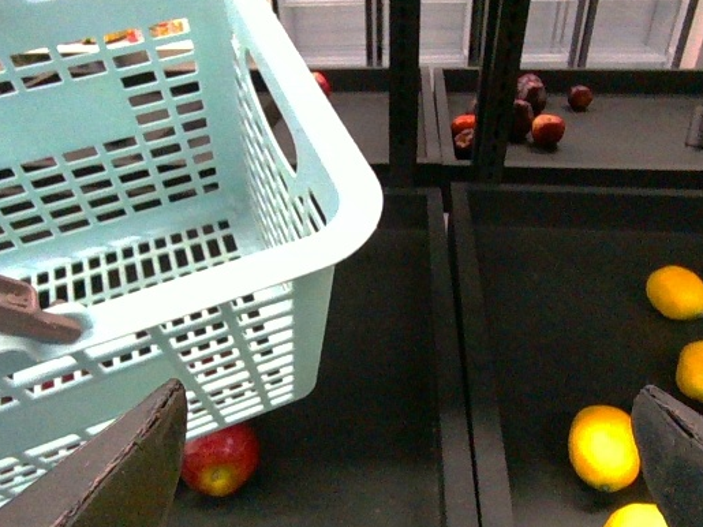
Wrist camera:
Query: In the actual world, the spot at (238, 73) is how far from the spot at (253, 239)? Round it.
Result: 0.14 m
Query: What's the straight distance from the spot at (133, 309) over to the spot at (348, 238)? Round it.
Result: 0.08 m
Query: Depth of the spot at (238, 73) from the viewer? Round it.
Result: 0.39 m
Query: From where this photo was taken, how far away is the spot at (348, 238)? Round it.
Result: 0.22 m
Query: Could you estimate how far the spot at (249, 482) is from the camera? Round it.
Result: 0.53 m
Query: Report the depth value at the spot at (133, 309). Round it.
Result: 0.20 m
